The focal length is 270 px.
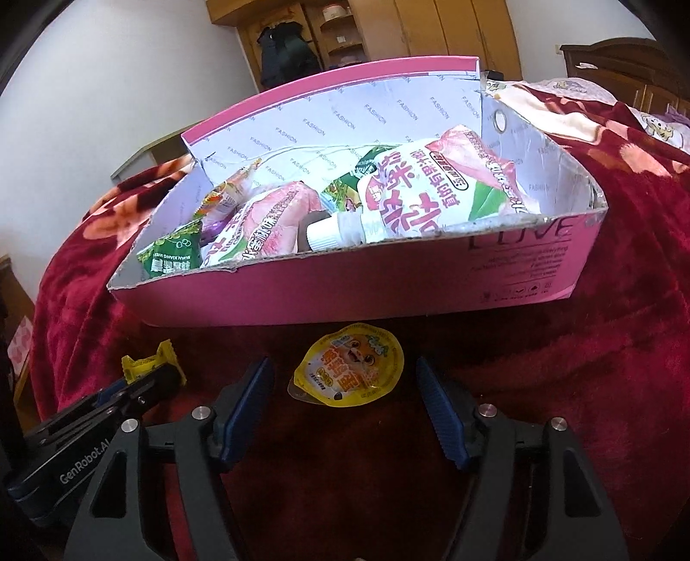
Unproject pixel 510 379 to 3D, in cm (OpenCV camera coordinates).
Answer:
(6.4, 3.5, 8.5)

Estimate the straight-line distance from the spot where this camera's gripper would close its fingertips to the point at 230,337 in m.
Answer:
0.07

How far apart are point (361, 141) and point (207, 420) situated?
22.7 centimetres

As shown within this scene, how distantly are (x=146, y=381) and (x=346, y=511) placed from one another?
0.13m

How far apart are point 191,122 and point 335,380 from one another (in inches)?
97.07

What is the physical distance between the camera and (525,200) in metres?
0.08

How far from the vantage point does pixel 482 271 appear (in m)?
0.09

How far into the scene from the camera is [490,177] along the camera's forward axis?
85mm

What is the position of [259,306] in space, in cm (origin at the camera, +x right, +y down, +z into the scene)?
(-3.9, 0.7, 11.6)

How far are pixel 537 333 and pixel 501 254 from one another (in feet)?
0.15

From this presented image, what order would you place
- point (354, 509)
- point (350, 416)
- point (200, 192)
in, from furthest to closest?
point (200, 192), point (350, 416), point (354, 509)

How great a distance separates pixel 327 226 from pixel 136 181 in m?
0.52

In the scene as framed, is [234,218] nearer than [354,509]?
No

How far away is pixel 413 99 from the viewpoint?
166mm

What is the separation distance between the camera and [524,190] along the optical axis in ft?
0.47

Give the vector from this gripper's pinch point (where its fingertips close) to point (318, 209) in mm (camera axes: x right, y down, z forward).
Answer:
(-16, -80, 8)

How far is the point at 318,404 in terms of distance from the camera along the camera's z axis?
10.6cm

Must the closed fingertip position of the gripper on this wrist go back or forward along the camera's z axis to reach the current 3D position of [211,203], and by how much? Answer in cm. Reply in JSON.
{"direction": "forward", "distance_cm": 3.3}

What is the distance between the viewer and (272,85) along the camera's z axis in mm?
2447

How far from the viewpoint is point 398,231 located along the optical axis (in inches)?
3.89

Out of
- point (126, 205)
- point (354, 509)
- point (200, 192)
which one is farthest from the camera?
point (126, 205)

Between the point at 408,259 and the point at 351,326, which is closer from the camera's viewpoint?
the point at 408,259

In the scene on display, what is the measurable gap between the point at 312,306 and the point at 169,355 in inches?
4.30

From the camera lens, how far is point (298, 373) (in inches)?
4.36

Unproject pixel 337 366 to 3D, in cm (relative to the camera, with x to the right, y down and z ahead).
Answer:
(-0.3, 3.1, 10.6)

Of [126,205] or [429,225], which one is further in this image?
[126,205]

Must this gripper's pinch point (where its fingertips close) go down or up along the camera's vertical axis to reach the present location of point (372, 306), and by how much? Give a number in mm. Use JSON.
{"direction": "up", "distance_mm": 30}
